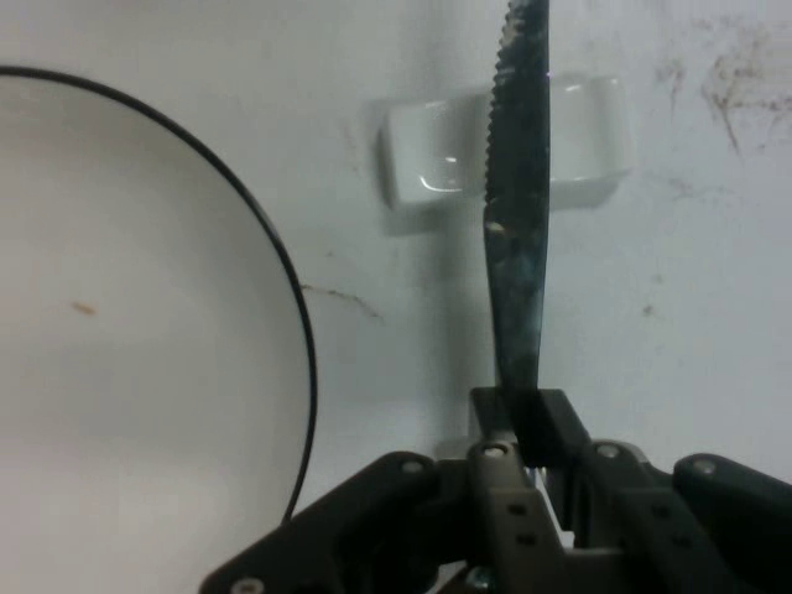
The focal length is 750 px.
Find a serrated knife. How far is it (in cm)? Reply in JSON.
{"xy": [517, 235], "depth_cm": 17.8}
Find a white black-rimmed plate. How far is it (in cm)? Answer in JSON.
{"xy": [136, 334], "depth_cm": 23.2}
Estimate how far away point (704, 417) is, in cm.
23.6
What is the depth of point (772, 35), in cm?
24.2
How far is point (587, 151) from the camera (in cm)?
22.5
